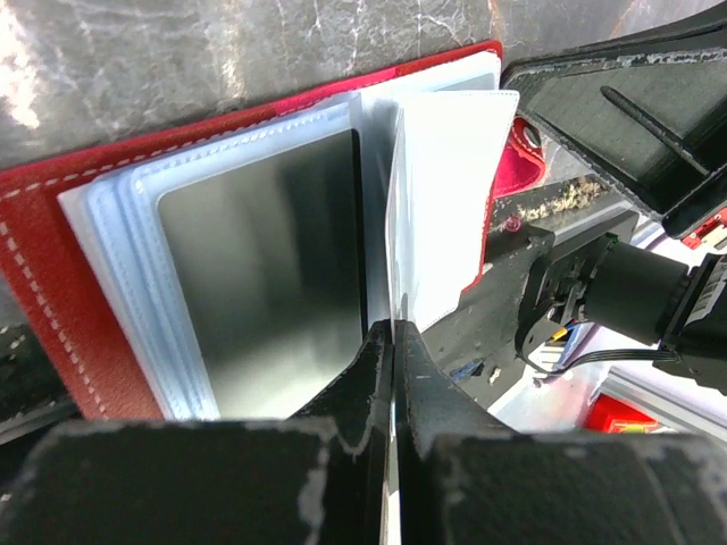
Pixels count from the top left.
**Question:** Check whether the camera can see a red wallet. Return a boolean.
**Answer:** True

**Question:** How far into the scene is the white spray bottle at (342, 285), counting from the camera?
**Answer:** There isn't a white spray bottle in this view.

